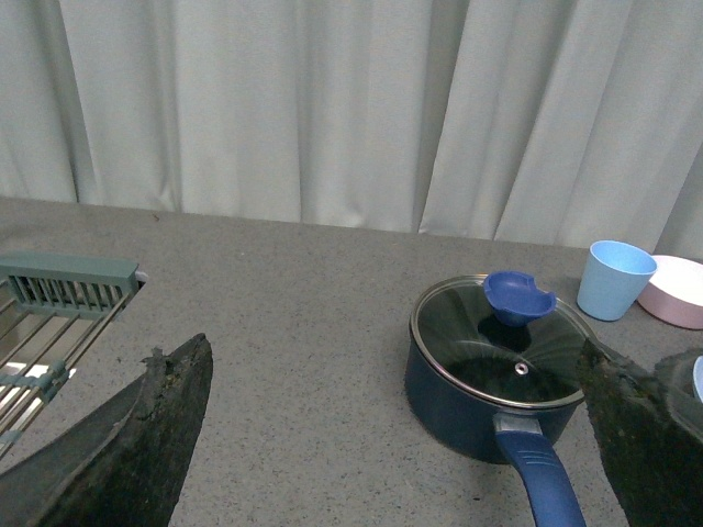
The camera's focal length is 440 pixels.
The z-distance from the camera to the spot at pixel (389, 18) is 0.554 meters.
The distance between the lens and the spot at pixel (292, 379) is 0.451 meters.
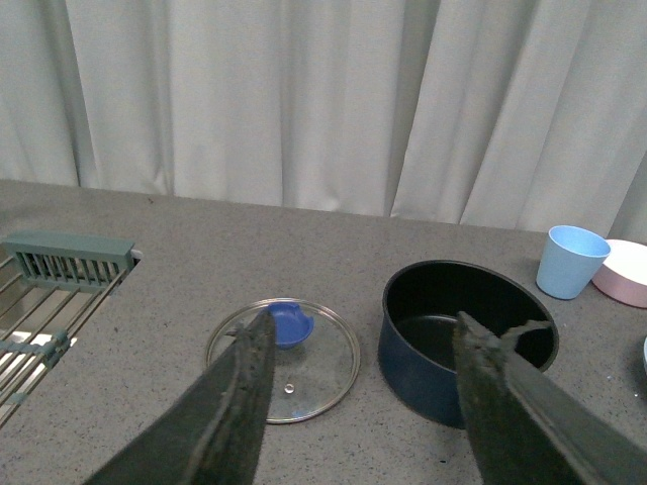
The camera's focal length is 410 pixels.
The z-distance from the camera to the spot at pixel (355, 468) is 0.348 meters.
The distance between the lens and the spot at pixel (165, 379) is 0.412 meters.
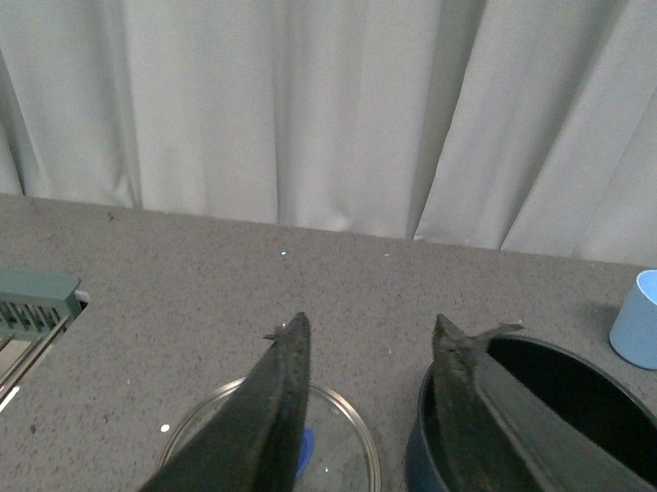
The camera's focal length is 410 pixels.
The z-distance from the camera to the spot at pixel (338, 308) is 0.468 meters.
The distance between the lens and the spot at pixel (396, 445) is 0.339 meters.
